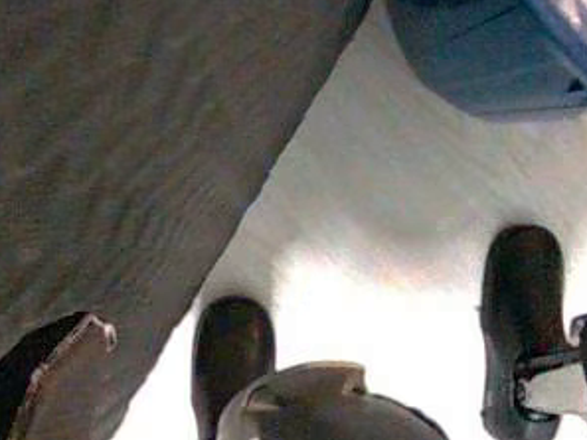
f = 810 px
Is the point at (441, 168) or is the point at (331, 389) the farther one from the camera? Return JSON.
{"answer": "point at (441, 168)"}
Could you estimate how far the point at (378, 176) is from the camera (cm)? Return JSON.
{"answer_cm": 65.1}
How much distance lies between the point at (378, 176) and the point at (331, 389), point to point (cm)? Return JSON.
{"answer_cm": 36.8}
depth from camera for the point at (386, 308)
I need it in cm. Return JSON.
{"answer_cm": 64.0}
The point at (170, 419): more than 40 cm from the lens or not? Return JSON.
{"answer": true}
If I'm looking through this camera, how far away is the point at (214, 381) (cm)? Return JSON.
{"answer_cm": 60.7}
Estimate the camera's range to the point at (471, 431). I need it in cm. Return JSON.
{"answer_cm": 65.0}
